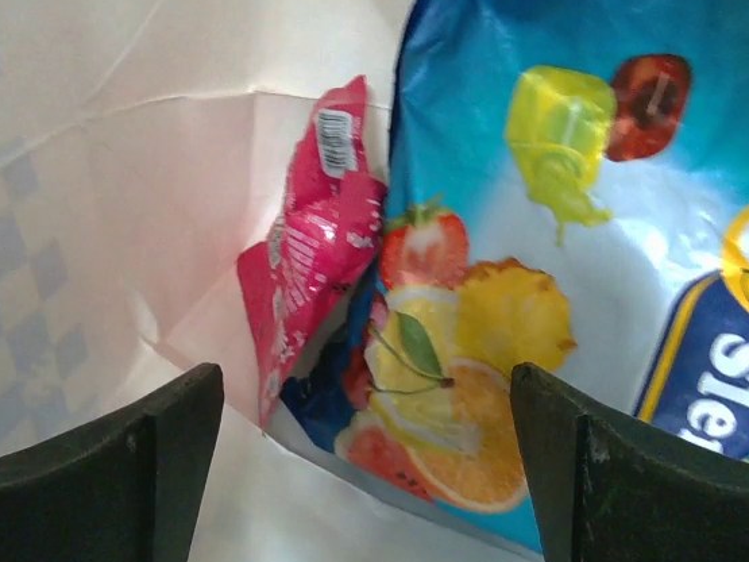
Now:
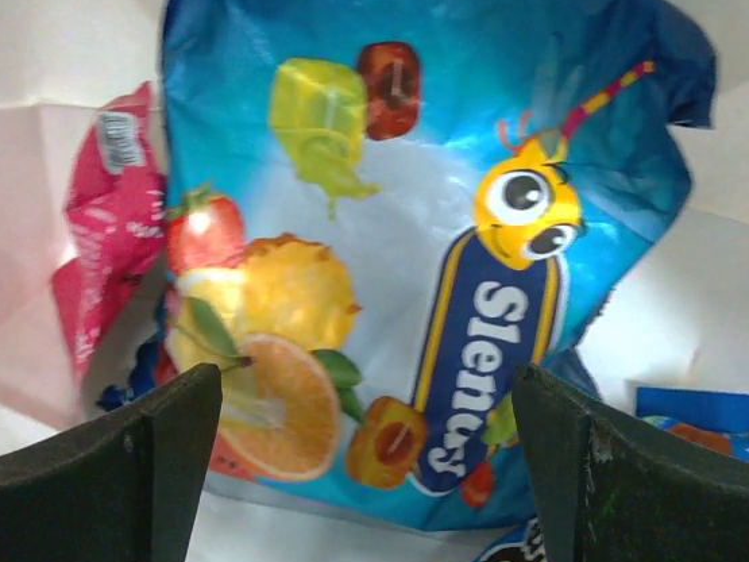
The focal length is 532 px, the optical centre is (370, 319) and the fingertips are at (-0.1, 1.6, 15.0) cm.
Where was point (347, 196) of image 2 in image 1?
[577, 222]
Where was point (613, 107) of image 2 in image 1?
out of view
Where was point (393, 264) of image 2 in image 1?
[617, 301]
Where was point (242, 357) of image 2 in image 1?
[445, 379]
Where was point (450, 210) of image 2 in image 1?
[692, 247]
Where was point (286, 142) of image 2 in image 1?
[520, 158]
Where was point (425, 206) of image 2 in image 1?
[663, 239]
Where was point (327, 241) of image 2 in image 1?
[550, 270]
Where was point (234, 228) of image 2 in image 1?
[457, 248]
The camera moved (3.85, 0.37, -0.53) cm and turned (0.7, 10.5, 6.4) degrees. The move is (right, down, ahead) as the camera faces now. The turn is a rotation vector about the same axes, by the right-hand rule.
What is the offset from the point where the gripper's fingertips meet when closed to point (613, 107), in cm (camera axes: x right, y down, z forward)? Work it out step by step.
In image 1: out of view, so can't triangulate
Depth ≈ 15.0 cm
Right of the camera = (x - centre x) × depth / focal length = (613 - 370) × 15.0 / 532 = 6.9 cm
Down from the camera = (y - centre y) × depth / focal length = (107 - 319) × 15.0 / 532 = -6.0 cm
From the fingertips = (right, down, depth) - fingertips = (6.9, -6.0, 15.0) - (-0.1, 1.6, 15.0) = (7.0, -7.6, 0.0) cm
Between the fingers? no
